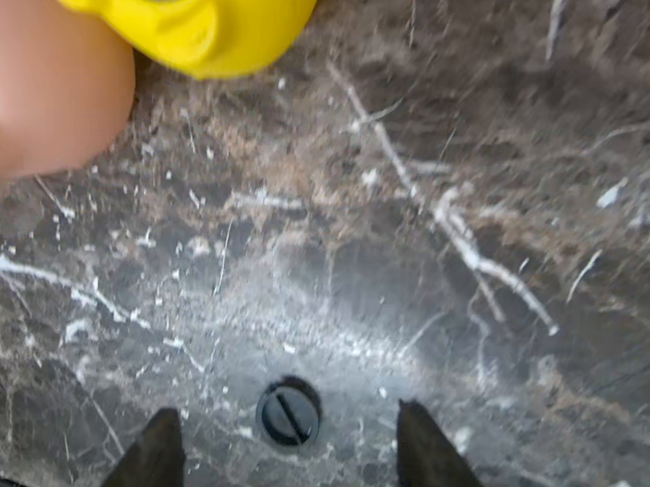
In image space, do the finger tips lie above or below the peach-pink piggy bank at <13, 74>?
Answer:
The finger tips appear below the peach-pink piggy bank at <13, 74> in the photo.
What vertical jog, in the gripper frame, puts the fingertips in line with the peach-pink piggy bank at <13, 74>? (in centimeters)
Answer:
Shift 4.8 cm up.
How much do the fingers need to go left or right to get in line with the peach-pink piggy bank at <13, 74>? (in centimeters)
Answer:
Estimate: 10.9 cm left.
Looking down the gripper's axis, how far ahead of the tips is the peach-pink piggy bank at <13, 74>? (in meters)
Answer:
The peach-pink piggy bank at <13, 74>: 0.105 m.
